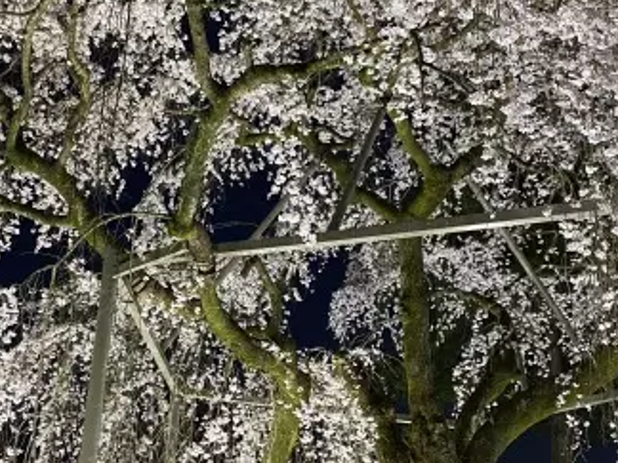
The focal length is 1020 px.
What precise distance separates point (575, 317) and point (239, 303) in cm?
221

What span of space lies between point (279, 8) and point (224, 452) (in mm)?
2989

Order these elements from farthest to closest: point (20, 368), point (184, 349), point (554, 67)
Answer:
point (184, 349), point (20, 368), point (554, 67)

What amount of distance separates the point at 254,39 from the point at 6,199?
1.72 metres

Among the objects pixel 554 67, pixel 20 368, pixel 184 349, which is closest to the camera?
pixel 554 67

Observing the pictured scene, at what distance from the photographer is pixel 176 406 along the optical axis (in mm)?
6034

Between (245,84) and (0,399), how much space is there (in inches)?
90.2

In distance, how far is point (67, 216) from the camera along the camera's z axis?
5.21m

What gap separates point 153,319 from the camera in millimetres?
6572

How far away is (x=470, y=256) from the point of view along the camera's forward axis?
746cm

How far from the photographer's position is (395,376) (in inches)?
337

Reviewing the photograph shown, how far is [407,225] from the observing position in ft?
14.5

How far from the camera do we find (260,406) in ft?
21.7

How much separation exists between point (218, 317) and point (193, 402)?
1.38 m

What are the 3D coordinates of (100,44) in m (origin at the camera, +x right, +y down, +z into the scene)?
(-1.18, -1.06, 5.73)

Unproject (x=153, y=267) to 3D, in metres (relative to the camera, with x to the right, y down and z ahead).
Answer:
(-0.80, 0.19, 5.18)

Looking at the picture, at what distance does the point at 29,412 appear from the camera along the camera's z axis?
5.62m

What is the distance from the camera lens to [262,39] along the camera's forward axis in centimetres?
593

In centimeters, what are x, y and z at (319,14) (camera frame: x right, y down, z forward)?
(5, -116, 545)

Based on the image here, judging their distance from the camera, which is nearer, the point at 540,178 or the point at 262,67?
the point at 262,67

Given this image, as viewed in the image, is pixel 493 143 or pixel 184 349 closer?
pixel 493 143

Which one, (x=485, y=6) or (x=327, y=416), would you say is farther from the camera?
(x=327, y=416)

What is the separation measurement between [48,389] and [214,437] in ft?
4.03
